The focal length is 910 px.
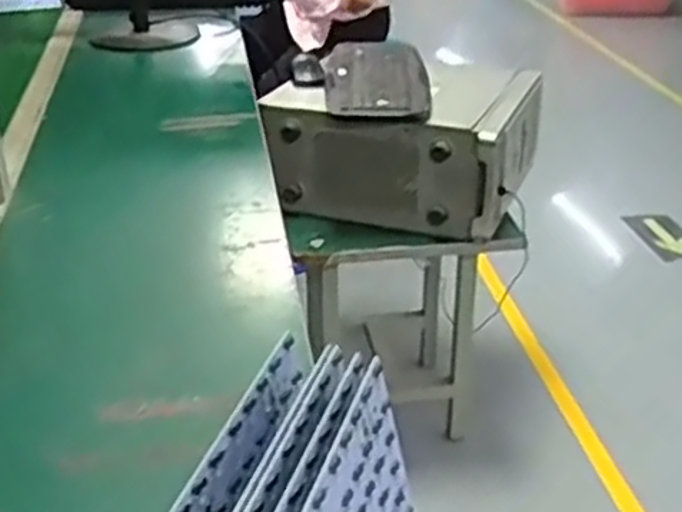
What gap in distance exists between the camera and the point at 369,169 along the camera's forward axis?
1.421 metres

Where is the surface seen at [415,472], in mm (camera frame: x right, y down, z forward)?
(133, 388, 1632)

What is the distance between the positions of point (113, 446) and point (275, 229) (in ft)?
1.090

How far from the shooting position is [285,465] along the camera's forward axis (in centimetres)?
44.4

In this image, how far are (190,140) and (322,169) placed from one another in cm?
35.8

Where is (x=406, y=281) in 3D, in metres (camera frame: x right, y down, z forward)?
(0.132, 0.050, 1.838)

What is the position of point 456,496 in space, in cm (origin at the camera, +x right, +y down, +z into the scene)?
(20.1, 41.8, 158.4)

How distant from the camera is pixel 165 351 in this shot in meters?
0.797

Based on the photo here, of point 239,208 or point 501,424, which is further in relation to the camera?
point 501,424

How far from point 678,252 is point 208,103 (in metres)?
1.409

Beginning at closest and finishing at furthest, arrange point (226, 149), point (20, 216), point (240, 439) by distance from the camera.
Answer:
point (240, 439) → point (20, 216) → point (226, 149)

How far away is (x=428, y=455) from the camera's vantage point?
1622mm

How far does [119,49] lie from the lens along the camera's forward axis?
1474 millimetres

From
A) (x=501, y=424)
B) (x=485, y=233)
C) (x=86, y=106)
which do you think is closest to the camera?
(x=86, y=106)

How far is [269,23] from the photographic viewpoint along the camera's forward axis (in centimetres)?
209.9

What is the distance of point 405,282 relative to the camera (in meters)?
1.839

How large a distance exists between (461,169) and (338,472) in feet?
3.134

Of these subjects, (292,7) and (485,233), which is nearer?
(485,233)

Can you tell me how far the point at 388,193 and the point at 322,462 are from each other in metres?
0.990

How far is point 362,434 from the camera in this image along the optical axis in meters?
0.480

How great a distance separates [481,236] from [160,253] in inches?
23.78

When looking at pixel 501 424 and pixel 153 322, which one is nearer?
pixel 153 322

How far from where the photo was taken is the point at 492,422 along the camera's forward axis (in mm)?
1552
